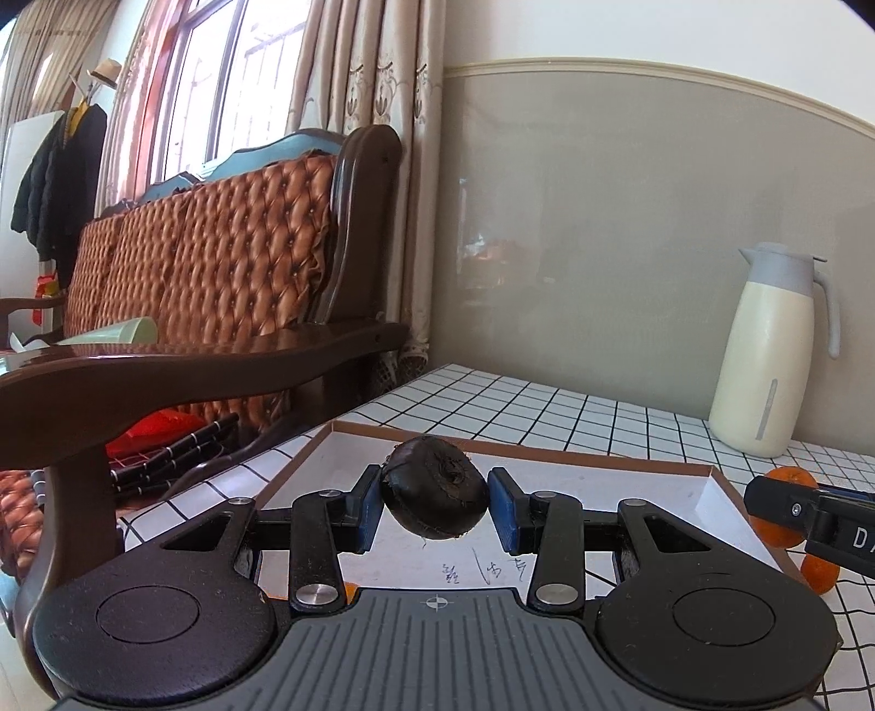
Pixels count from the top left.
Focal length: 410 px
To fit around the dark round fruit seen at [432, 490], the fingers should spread 3.9 cm.
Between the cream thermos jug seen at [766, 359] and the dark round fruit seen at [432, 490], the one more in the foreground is the dark round fruit.
